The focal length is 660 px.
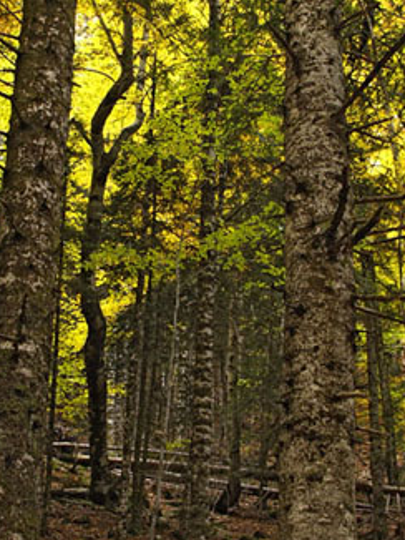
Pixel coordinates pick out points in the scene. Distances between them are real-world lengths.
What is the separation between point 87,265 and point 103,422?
4.77 m

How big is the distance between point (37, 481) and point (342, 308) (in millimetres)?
2272

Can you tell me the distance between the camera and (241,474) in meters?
18.9

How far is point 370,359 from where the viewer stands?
15645mm

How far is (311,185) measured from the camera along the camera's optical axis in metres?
4.43

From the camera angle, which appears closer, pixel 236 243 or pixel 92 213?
pixel 236 243

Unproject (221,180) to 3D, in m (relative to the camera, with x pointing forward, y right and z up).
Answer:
(13.35, 0.38, 1.83)

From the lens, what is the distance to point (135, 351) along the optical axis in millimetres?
14686

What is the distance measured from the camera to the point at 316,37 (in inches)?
182

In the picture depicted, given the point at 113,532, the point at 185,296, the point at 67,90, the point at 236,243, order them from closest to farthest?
the point at 67,90
the point at 236,243
the point at 113,532
the point at 185,296

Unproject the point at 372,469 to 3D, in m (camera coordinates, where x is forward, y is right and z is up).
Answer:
(15.23, 3.85, -4.53)

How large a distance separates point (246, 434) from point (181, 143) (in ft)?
52.9

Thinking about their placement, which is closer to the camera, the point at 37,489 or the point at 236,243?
the point at 37,489

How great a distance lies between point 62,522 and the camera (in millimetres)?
14753

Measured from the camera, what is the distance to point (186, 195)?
15.0 meters

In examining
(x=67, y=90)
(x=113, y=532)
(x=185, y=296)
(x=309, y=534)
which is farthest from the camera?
(x=185, y=296)

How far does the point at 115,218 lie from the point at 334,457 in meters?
11.0

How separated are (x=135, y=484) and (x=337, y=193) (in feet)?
36.8

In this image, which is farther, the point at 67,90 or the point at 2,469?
the point at 67,90

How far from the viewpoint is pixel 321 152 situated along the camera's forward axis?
14.6 feet

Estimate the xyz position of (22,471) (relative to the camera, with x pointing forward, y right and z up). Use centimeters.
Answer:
(413, -115, -128)

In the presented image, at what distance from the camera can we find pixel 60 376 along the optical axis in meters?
18.9

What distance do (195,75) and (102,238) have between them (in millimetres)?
4123
